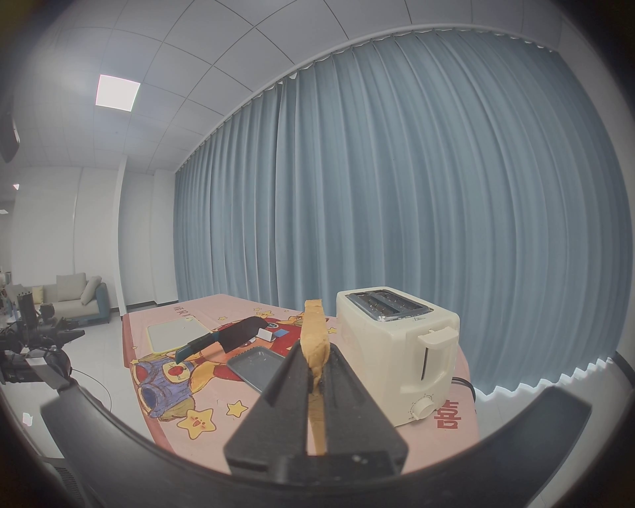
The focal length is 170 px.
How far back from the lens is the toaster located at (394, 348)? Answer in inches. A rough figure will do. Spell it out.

six inches

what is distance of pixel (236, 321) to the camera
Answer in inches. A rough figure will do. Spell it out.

twenty-three inches

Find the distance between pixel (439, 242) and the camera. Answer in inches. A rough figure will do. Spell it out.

thirty-three inches

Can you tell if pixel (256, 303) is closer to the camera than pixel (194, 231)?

yes

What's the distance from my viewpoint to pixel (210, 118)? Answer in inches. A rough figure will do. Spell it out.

seventy inches

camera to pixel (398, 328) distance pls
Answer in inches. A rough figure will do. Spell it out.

seven inches

